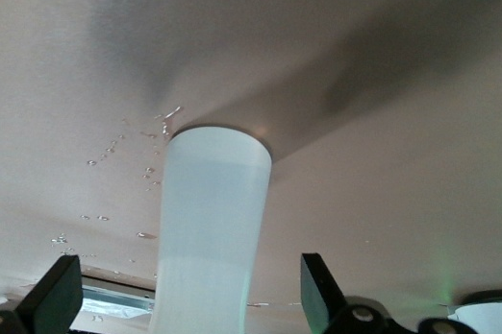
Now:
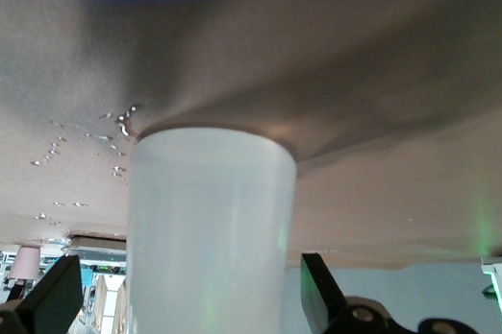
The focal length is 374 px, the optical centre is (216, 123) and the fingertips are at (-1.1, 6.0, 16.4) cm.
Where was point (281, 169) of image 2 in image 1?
[263, 168]
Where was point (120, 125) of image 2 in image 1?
[164, 123]
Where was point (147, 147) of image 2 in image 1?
[178, 144]
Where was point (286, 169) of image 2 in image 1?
[266, 168]
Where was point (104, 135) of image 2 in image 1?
[151, 133]
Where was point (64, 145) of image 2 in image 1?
[120, 143]
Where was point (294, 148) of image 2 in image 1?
[271, 147]
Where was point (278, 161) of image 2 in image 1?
[261, 160]
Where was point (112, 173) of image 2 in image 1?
[143, 175]
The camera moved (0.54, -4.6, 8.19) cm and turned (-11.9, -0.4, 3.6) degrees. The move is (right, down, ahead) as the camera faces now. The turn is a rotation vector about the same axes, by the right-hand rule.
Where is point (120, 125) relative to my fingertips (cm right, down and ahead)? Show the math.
Match in image 1: (164, 123)
Lens distortion: small
Without the rotation = (164, 123) rotated by (11.9, 0.4, -3.6) degrees = (163, 48)
Parallax in y = 48 - 125 = -77 px
Pixels from centre = 48 - 123 = -75 px
Depth = (focal length * move down - pixels from centre * move ahead) / parallax = (374 * (-4.6) - (-75) * 8.19) / (-77) = (-1720.4 - (-614.25)) / (-77) = -1106.15 / (-77) = 14.4 cm
Right of the camera = (x - centre x) * depth / focal length = (120 - 216) * 14.4 / 374 = -3.7 cm
Down from the camera = (y - centre y) * depth / focal length = (125 - 123) * 14.4 / 374 = 0.1 cm
Offset = (right, down, depth) - fingertips = (-3.7, 0.1, 14.4) - (-1.1, 6.0, 16.4) = (-2.6, -5.9, -2.0) cm
Between the fingers? no
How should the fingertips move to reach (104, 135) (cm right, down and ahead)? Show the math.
Match in image 1: (151, 133)
Lens distortion: small
Without the rotation = (151, 133) rotated by (11.9, 0.4, -3.6) degrees = (151, 59)
Parallax in y = 59 - 135 = -76 px
Pixels from centre = 59 - 123 = -64 px
Depth = (focal length * move down - pixels from centre * move ahead) / parallax = (374 * (-4.6) - (-64) * 8.19) / (-76) = (-1720.4 - (-524.16)) / (-76) = -1196.24 / (-76) = 15.7 cm
Right of the camera = (x - centre x) * depth / focal length = (104 - 216) * 15.7 / 374 = -4.7 cm
Down from the camera = (y - centre y) * depth / focal length = (135 - 123) * 15.7 / 374 = 0.5 cm
Offset = (right, down, depth) - fingertips = (-4.7, 0.5, 15.7) - (-1.1, 6.0, 16.4) = (-3.6, -5.5, -0.7) cm
Between the fingers? no
